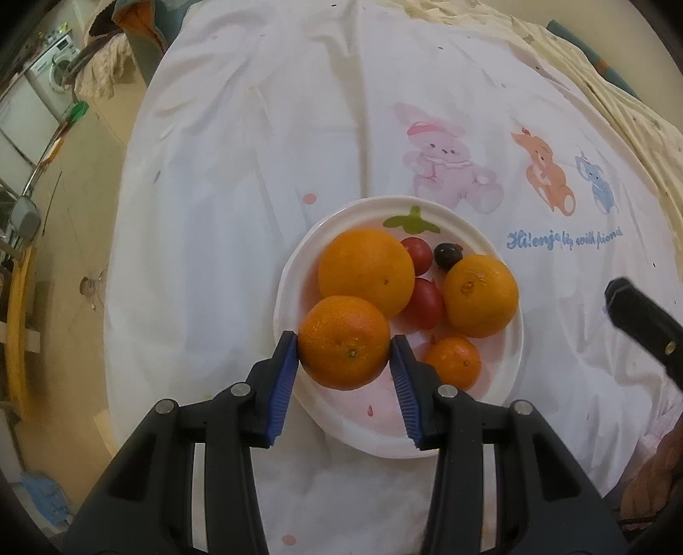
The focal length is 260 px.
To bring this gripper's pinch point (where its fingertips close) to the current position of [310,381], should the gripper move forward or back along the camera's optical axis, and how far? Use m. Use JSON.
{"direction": "forward", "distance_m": 0.026}

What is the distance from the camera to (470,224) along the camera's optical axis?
0.677 feet

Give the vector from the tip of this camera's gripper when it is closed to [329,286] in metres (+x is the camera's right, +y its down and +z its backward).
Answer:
(-0.008, -0.027, -0.027)

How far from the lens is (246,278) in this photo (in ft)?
0.58

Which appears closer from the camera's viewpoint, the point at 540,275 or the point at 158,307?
the point at 158,307

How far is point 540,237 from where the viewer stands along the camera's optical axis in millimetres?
223

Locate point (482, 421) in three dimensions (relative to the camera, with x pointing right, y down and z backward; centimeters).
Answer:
(4.0, 4.2, -5.9)

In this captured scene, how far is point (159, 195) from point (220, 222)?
0.198 ft

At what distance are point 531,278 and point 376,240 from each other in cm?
17.3

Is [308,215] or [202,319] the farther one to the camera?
[308,215]

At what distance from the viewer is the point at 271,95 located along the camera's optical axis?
0.24 metres

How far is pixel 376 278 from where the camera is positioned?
0.15 meters

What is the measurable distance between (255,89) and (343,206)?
20.2 centimetres

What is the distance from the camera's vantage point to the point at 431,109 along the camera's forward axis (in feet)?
0.87

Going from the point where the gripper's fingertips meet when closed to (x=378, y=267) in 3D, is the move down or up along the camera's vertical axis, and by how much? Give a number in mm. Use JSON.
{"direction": "up", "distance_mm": 39}

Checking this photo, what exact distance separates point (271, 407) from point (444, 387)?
5.5cm

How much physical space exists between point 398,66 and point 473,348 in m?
0.37

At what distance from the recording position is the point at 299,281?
0.17 metres

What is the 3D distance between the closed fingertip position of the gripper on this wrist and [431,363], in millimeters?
77

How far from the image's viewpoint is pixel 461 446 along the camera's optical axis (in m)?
0.05

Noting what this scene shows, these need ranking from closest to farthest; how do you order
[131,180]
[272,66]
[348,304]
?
[348,304]
[131,180]
[272,66]

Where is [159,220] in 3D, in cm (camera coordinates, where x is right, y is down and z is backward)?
(-13.9, -4.1, -16.1)

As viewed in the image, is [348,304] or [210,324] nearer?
[348,304]

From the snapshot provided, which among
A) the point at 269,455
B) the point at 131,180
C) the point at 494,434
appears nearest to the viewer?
the point at 494,434

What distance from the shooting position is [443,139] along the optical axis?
0.25m

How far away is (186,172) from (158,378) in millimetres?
163

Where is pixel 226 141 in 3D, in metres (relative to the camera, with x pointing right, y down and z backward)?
(-0.110, -0.125, -0.207)
